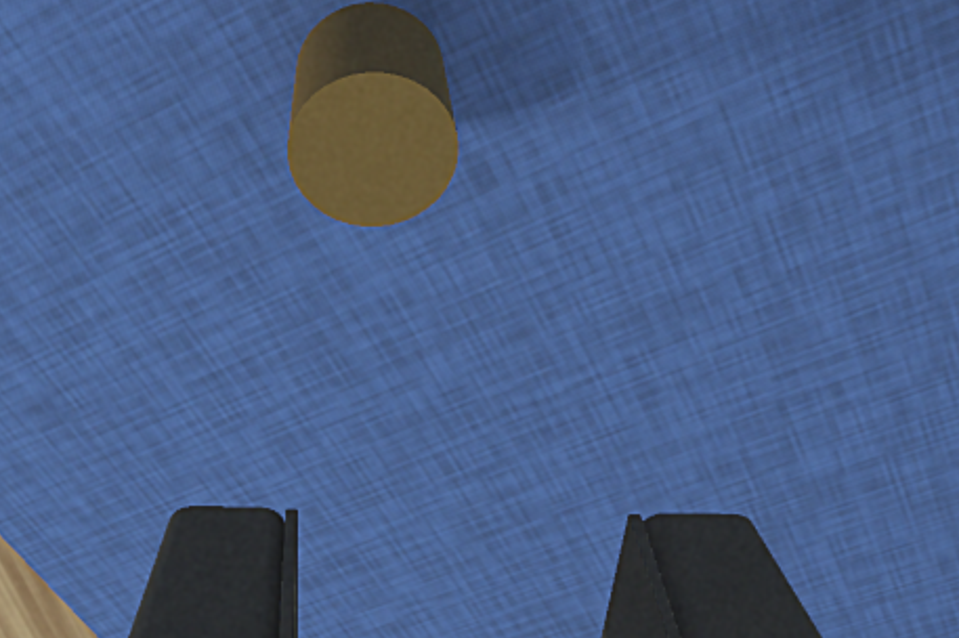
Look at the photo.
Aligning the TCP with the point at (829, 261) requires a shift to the right.
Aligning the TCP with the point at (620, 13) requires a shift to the right.
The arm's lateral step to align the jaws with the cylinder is 5 mm left.
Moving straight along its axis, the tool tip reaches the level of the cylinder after 79 mm.
